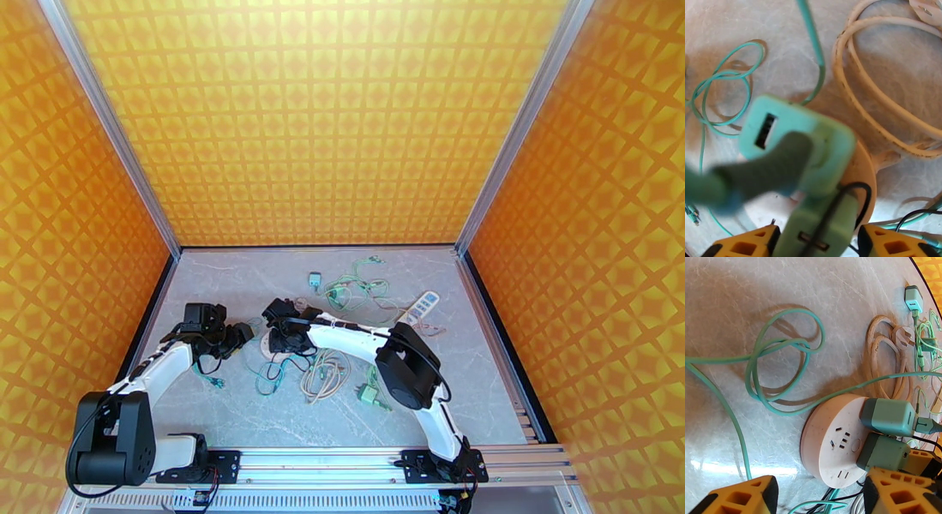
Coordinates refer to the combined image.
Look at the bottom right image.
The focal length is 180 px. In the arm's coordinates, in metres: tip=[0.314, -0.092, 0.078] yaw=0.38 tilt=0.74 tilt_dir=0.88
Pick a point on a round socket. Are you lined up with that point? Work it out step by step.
Round socket: pixel (833, 443)
Where the gripper would land, going straight down: (769, 439)
Error right in the image ≈ 0.042 m
Error up in the image ≈ -0.002 m
Image right, in the arm's axes = (cos(yaw), sin(yaw)) = (cos(0.38), sin(0.38)) = (0.929, 0.371)
Image up, in the arm's axes = (-sin(yaw), cos(yaw)) = (-0.371, 0.929)
Move = error right · image right + error up · image up = 0.042 · (0.929, 0.371) + (-0.002) · (-0.371, 0.929) = (0.040, 0.014) m
New position = tip + move = (0.314, -0.092) + (0.040, 0.014) = (0.354, -0.078) m
Length of the move = √(0.040² + 0.014²) = 0.042 m
Lined up (within 0.02 m)? 0.042 ≥ 0.02, so no
